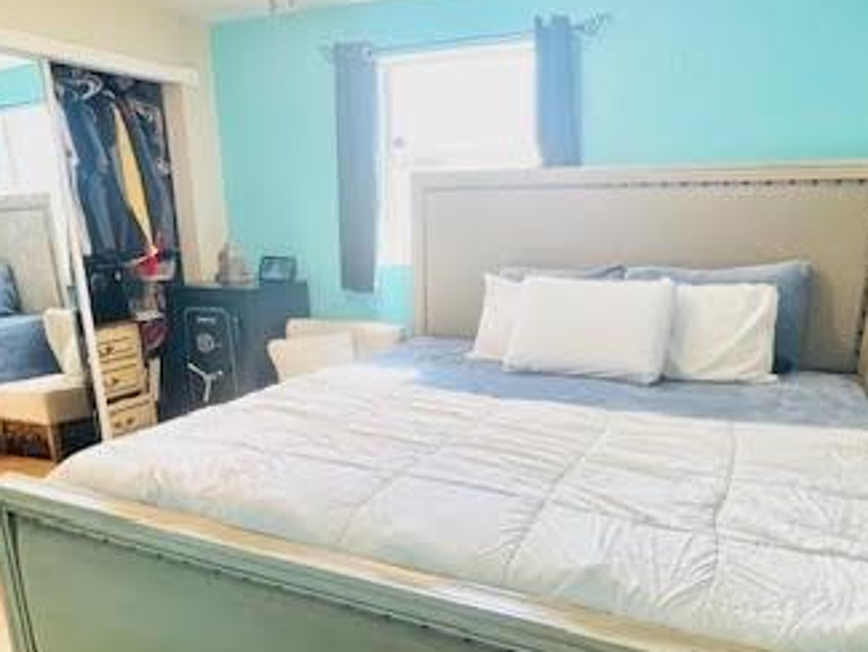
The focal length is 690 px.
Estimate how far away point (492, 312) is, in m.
2.662
